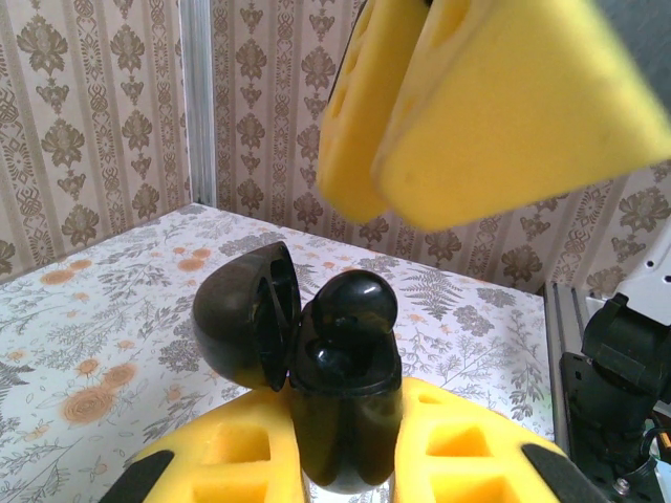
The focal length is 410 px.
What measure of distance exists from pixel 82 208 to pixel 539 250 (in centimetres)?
77.8

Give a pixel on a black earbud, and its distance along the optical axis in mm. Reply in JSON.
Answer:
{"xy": [358, 303], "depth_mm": 80}

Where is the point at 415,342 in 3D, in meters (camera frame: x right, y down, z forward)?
(0.099, 0.117, 0.530)

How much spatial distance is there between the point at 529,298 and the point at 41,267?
2.542 feet

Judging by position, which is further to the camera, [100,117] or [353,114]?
[100,117]

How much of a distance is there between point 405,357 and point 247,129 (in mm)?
572

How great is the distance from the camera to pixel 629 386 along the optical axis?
0.39 meters

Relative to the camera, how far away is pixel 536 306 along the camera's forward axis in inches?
25.11

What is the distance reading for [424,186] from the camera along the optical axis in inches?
2.54

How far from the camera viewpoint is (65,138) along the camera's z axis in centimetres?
62.0

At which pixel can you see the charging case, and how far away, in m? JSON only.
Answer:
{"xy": [345, 419], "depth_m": 0.076}

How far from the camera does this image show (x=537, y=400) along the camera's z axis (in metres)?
0.46

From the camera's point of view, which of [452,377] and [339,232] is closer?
[452,377]

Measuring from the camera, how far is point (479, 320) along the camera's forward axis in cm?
58.9

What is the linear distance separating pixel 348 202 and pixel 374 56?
0.04m

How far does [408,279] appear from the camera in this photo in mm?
672

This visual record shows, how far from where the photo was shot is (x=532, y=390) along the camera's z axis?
0.47m

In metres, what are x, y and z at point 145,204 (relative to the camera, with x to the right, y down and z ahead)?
(-0.382, -0.093, 0.800)
